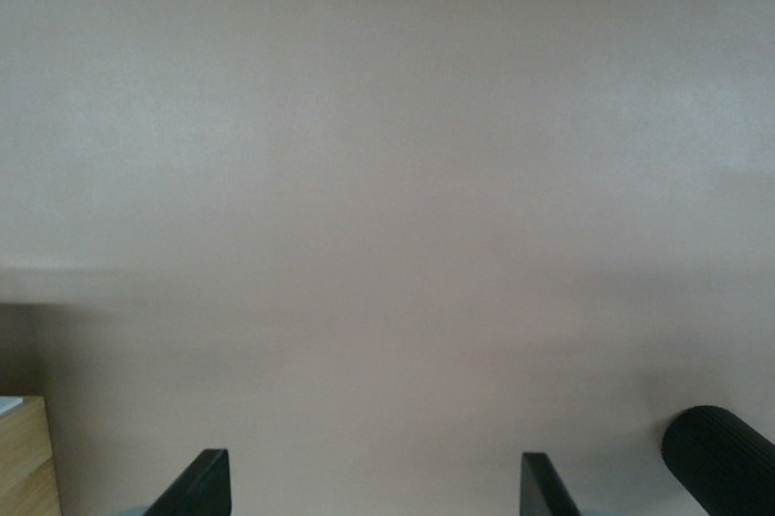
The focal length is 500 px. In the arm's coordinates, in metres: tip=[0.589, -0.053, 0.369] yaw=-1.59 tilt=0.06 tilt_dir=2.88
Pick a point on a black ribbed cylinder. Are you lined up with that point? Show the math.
Black ribbed cylinder: pixel (737, 471)
Where the gripper would land: (404, 277)
Error right in the picture ≈ 0.310 m
Error up in the picture ≈ -0.170 m
Picture right, in the arm's axes = (cos(yaw), sin(yaw)) = (cos(-1.59), sin(-1.59)) = (-0.019, -1.000)
Picture up, in the arm's axes = (-sin(yaw), cos(yaw)) = (1.000, -0.019)
Move = error right * picture right + error up * picture up = 0.310 * (-0.019, -1.000) + (-0.170) * (1.000, -0.019) = (-0.176, -0.307) m
Goal = tip + move = (0.589, -0.053) + (-0.176, -0.307) = (0.413, -0.360) m
Distance to move = sqrt((-0.176)^2 + (-0.307)^2) = 0.354 m
Lined up (within 0.02 m)? 0.354 >= 0.02, so no
